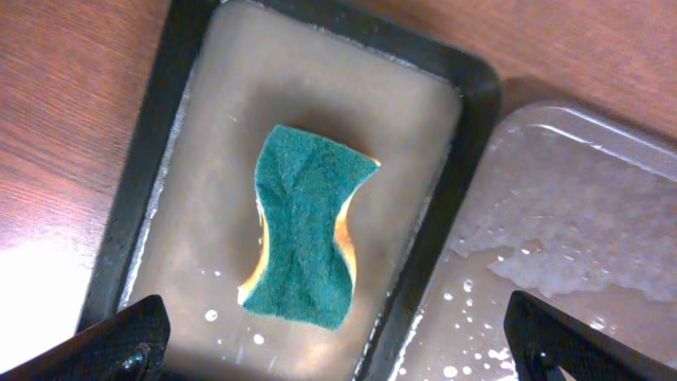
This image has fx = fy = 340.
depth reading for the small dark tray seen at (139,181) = 211 mm
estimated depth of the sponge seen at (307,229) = 209 mm
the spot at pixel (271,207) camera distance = 207 mm
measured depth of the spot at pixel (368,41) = 217 mm
